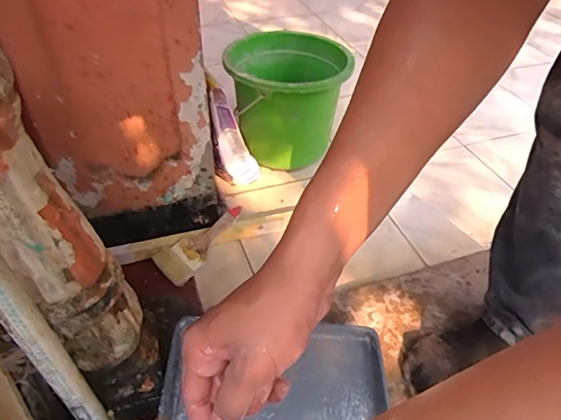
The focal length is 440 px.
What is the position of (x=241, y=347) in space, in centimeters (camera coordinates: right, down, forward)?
(-2.5, 8.9, 28.1)

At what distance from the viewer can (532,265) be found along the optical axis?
1.801ft

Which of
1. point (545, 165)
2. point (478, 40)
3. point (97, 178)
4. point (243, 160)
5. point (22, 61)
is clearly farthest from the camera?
point (243, 160)

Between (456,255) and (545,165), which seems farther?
(456,255)

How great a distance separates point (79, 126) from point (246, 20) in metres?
1.341

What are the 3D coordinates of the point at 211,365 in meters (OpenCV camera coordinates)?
(-0.048, 0.109, 0.308)

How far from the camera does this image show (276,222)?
2.741ft

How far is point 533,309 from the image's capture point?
568mm

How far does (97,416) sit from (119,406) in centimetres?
17.7

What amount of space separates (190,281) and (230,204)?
212 mm

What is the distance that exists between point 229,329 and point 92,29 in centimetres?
45.8

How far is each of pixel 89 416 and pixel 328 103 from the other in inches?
28.42

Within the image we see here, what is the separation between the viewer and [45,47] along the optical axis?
540mm

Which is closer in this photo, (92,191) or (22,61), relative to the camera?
(22,61)

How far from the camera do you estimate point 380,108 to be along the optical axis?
11.99 inches

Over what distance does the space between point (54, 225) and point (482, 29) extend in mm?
346

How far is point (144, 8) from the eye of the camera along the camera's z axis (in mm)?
562

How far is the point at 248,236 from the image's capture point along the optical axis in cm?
81.8

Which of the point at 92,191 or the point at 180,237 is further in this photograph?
the point at 180,237

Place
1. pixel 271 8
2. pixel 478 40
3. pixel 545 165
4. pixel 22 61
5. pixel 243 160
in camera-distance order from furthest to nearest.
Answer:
pixel 271 8
pixel 243 160
pixel 22 61
pixel 545 165
pixel 478 40

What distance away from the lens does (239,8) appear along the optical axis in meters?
1.815

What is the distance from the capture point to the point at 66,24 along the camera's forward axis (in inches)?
21.20

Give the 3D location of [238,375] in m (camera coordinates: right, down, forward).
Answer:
(-0.027, 0.106, 0.280)
